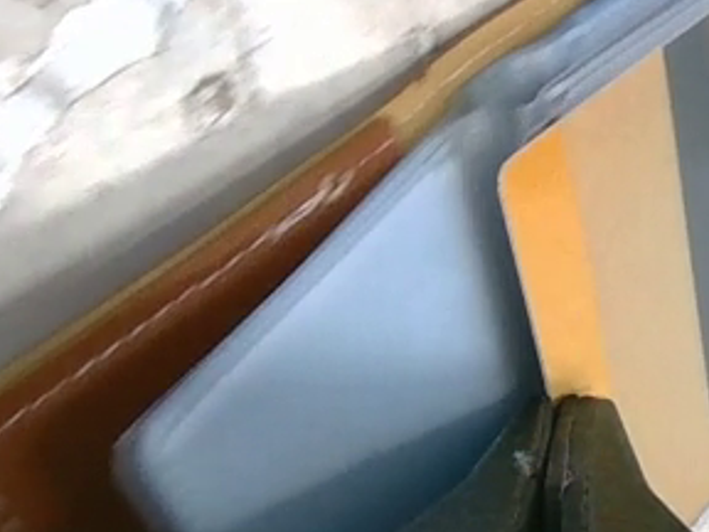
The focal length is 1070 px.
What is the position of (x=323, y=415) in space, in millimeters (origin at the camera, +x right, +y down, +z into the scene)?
(-3, 17, 125)

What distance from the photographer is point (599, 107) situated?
142mm

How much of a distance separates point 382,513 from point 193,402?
3.0 cm

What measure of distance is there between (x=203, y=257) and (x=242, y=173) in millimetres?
10

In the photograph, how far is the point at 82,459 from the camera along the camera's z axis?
11.6 centimetres

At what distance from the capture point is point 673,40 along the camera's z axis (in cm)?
15.1

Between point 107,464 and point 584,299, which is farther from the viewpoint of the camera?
point 584,299

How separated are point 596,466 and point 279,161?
0.050 meters

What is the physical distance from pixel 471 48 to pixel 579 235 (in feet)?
0.095

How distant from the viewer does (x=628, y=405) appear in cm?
15.7

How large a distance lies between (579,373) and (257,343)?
2.01 inches

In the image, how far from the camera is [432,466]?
0.448 ft

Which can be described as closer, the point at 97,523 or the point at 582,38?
the point at 97,523

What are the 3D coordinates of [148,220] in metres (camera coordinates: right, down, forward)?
(-0.020, -0.005, 0.120)

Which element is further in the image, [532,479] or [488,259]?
[488,259]

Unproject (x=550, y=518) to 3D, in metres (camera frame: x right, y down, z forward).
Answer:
(0.019, 0.025, 0.102)

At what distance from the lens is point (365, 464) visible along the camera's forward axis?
0.426 feet

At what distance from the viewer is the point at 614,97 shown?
144mm

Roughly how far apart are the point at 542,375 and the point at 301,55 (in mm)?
53

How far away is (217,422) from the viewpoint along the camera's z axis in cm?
11.7

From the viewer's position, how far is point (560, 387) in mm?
146
